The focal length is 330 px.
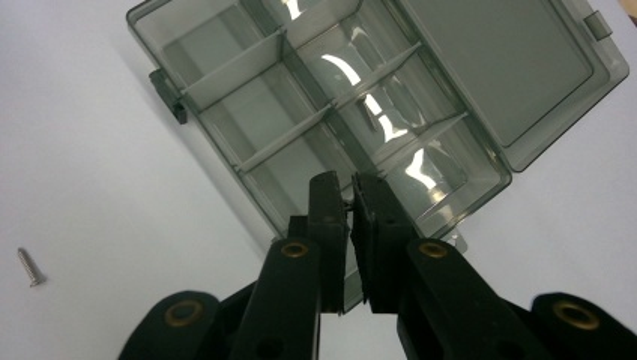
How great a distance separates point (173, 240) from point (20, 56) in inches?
5.65

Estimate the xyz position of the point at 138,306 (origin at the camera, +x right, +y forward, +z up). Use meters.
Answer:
(-0.111, 0.201, -0.079)

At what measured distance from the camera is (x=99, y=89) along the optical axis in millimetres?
200

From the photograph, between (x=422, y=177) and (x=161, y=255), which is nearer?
(x=161, y=255)

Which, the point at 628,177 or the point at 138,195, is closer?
the point at 138,195

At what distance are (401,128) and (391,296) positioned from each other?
6.48 inches

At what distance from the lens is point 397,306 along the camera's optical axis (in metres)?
0.076

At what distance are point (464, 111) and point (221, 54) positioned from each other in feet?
0.505

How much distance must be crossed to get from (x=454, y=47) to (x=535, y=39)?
62mm

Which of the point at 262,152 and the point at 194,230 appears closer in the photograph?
the point at 262,152

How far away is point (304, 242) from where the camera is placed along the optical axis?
0.236 ft

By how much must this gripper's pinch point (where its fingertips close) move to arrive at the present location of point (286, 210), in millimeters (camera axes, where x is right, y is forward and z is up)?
(-29, 100, -14)

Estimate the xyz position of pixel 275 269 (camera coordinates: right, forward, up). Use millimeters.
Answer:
(-8, 64, -18)

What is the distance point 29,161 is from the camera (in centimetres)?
19.5

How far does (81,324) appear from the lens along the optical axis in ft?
0.643

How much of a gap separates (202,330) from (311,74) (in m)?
0.187

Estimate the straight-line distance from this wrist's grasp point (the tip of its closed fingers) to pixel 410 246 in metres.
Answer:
0.044

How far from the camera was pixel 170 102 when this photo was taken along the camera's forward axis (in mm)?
176

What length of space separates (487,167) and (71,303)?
0.273m

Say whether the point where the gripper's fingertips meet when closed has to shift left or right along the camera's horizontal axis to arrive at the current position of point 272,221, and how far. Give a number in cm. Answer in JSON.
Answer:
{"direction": "left", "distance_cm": 3.3}

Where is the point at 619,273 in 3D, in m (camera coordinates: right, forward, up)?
(0.224, 0.242, -0.070)

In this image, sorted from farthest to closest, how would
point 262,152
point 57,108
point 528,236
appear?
point 528,236 → point 57,108 → point 262,152

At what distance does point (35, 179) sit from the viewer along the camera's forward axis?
0.639 ft

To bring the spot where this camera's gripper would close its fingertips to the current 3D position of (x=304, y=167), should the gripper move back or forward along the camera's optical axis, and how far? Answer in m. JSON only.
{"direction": "forward", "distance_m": 0.102}

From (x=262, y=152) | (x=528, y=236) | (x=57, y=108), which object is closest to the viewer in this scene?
(x=262, y=152)

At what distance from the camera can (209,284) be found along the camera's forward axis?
0.206m

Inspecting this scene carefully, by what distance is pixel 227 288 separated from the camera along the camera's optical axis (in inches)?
8.16
